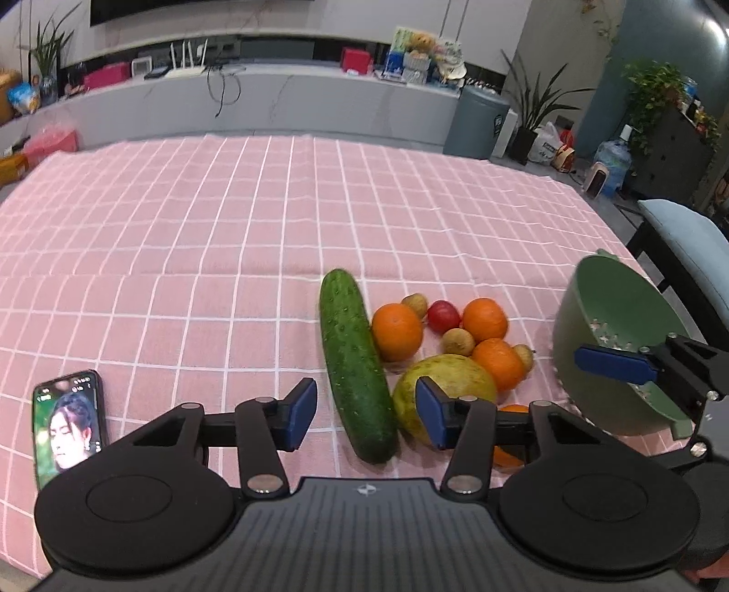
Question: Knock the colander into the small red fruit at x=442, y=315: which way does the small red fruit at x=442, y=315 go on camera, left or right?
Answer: Left

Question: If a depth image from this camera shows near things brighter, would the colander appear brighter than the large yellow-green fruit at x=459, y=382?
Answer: No

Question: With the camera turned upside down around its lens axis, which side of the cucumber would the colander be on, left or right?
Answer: Left

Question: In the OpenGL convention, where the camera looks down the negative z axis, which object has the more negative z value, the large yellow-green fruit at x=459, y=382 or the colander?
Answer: The colander

